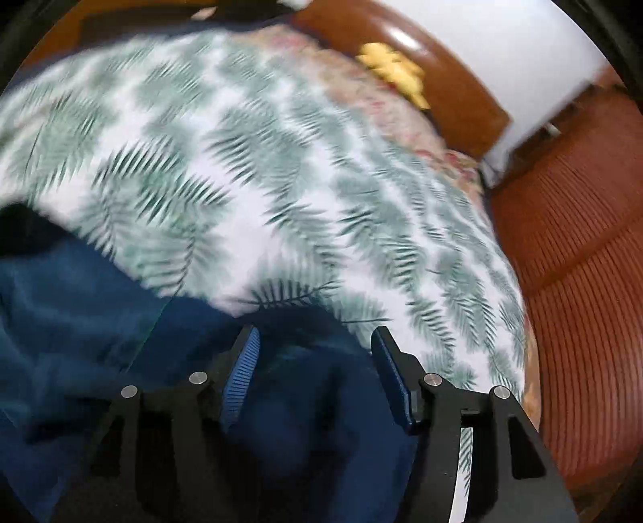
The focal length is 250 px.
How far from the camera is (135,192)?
17.6 cm

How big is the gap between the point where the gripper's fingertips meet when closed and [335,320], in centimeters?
9.9

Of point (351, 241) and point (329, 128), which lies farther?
point (329, 128)

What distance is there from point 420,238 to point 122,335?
0.401 metres

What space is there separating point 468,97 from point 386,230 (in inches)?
56.88

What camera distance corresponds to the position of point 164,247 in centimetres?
17.5

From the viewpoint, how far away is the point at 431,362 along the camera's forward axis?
0.855ft

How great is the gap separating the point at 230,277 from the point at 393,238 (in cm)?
23.5

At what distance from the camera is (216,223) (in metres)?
0.211

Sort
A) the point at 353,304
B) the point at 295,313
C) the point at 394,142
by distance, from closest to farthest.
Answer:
the point at 295,313, the point at 353,304, the point at 394,142

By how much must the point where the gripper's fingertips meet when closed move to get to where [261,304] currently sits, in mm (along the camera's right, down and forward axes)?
(-45, -6, 71)

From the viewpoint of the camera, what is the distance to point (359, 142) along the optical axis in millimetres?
471

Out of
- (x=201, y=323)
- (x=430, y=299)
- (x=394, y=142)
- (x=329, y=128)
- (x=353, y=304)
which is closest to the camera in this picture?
(x=201, y=323)

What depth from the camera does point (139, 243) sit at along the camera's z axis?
0.163 m

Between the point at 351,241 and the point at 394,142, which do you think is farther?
the point at 394,142

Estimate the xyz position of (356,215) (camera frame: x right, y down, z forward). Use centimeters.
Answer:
(5.6, -6.8, 31.9)

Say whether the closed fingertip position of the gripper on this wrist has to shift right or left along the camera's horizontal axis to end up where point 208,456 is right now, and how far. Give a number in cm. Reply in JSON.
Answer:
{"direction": "left", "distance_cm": 2.6}

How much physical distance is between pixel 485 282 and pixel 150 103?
2.117 feet

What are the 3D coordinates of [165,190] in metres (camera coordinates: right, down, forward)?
(-0.140, -0.073, 0.194)

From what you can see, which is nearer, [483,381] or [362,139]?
[483,381]

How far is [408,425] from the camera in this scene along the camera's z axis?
6.1 cm

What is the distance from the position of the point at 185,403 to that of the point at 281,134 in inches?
14.23

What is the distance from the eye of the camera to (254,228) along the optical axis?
0.231m

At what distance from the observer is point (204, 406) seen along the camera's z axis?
6.1cm

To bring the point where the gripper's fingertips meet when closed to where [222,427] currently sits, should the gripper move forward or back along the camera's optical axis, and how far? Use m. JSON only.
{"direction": "back", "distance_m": 0.072}

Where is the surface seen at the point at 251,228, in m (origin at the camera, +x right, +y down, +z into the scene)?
(-0.060, -0.037, 0.230)

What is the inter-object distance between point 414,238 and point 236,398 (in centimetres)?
35.7
